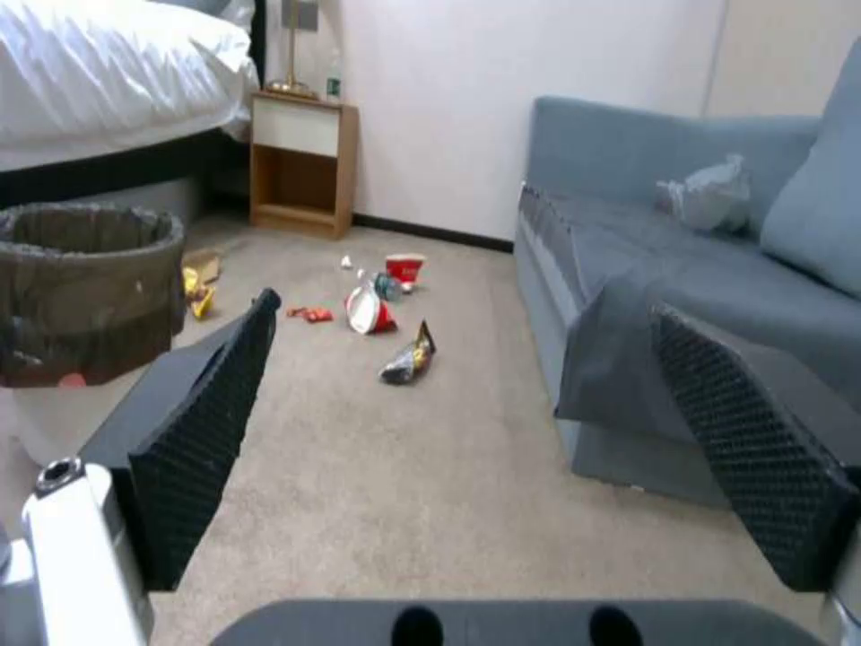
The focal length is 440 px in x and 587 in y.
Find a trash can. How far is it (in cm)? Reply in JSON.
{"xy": [85, 300], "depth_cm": 55.8}
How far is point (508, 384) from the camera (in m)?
1.04
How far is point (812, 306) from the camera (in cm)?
70.3
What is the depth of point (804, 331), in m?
0.64
